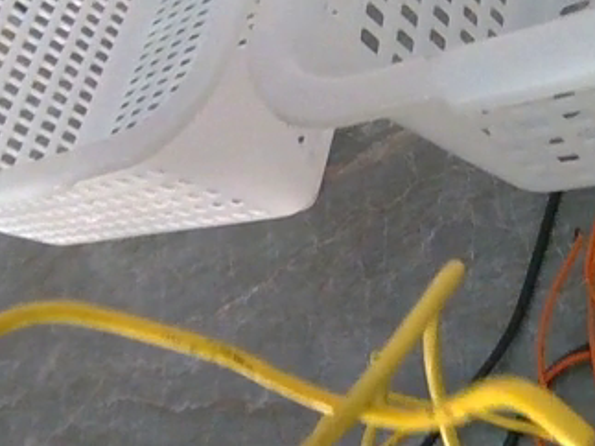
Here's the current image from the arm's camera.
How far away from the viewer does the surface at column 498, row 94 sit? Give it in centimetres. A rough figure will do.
Roughly 14cm

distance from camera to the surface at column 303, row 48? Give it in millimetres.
Roughly 194mm

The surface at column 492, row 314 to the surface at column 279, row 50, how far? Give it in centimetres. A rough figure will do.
Roughly 11cm

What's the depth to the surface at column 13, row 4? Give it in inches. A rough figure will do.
Roughly 17in

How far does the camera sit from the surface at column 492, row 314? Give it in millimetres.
Roughly 242mm

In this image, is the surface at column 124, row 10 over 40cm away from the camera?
Yes

